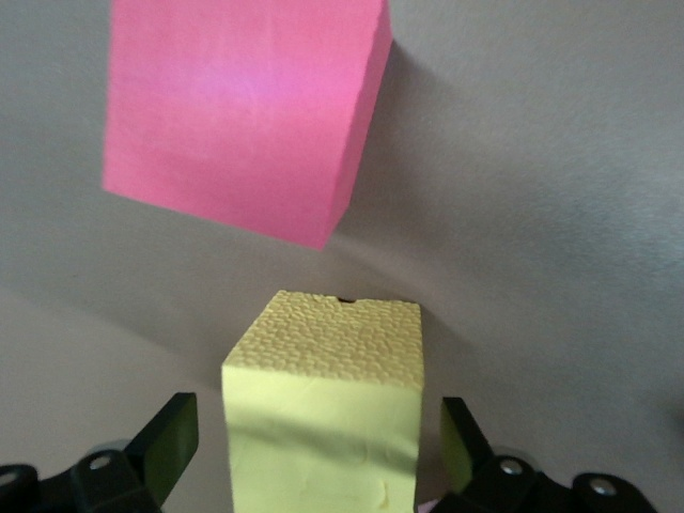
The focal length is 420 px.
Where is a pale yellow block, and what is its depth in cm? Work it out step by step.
Position in the image: (324, 373)
Edges: (224, 402), (420, 402)
Span in pixels = 420 - 224 = 196 px
Actual span ≈ 5.7 cm
Distance = focal length · actual span / span in pixels = 420 · 5.7 / 196 = 12.2 cm
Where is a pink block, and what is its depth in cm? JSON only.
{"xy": [241, 106], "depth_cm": 9.3}
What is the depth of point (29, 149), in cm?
17.0
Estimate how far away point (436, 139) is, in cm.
14.8
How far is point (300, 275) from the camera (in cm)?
17.2
